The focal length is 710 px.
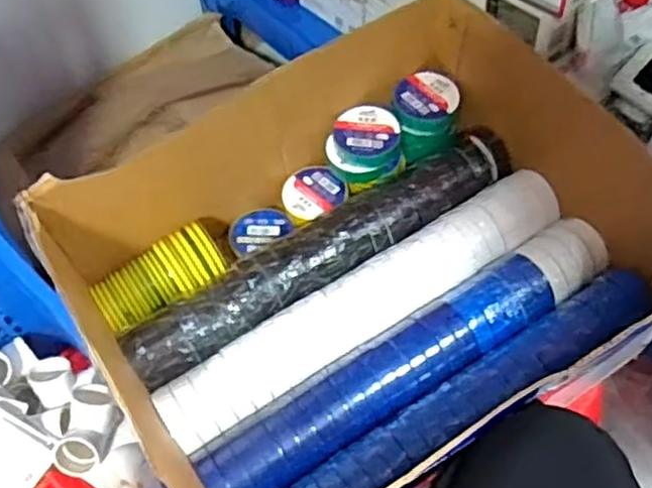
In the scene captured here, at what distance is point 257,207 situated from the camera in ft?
2.42

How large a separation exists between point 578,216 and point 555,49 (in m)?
0.36

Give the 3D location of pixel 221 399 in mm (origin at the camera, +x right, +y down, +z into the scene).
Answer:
(-89, 135, 596)

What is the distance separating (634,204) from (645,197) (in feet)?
0.05

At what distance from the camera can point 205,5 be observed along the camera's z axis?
142.5 cm

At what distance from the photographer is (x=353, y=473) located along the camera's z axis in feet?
1.78

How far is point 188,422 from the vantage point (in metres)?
0.58

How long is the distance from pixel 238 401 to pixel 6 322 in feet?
1.68

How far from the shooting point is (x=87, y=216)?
0.61 m

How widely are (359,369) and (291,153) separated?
247mm

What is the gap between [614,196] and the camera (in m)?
0.61

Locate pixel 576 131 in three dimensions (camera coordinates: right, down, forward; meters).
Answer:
(0.215, -0.094, 0.610)

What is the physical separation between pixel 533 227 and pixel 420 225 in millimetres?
108

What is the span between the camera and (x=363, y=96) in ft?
2.38

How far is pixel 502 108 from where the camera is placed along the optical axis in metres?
0.69

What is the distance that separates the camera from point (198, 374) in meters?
0.60

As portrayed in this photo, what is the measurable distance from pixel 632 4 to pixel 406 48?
1.499 ft

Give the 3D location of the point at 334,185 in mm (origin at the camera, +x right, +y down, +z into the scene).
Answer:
(10, -58, 733)
